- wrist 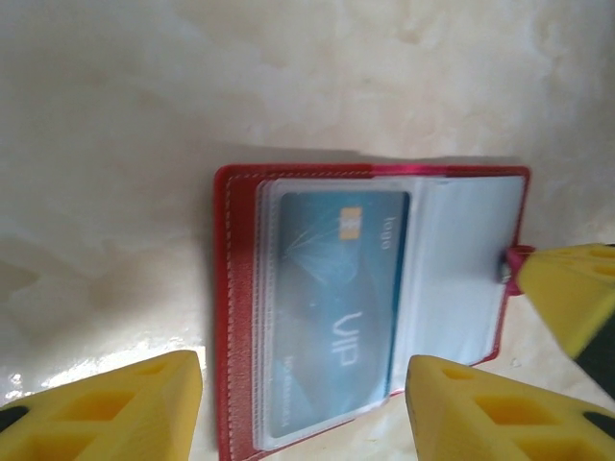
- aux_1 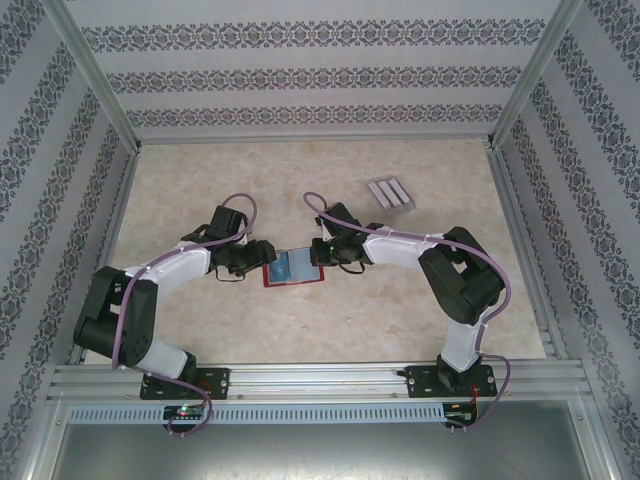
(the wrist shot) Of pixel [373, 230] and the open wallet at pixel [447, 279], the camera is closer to pixel [373, 230].
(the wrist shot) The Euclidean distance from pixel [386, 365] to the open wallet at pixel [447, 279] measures 46 millimeters.
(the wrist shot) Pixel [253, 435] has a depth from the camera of 128 millimeters.
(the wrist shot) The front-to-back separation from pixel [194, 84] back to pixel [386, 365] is 49 millimeters.
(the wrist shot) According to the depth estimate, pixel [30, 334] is 95 millimeters from the camera.
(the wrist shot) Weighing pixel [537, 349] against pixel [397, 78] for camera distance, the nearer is pixel [397, 78].
